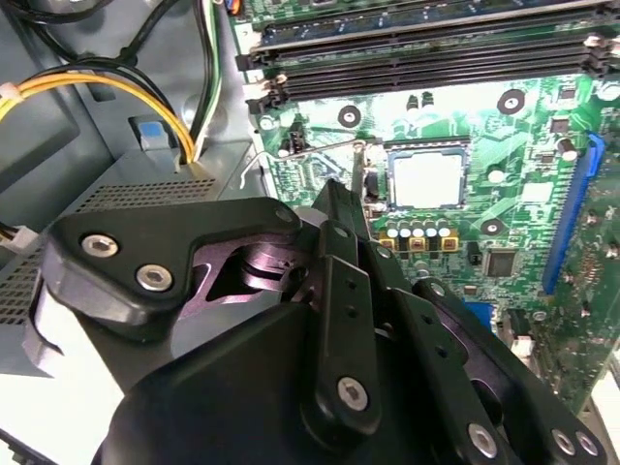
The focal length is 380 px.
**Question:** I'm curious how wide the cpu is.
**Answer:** 3.9 centimetres

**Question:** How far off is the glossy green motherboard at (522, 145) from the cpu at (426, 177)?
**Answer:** 4.8 centimetres

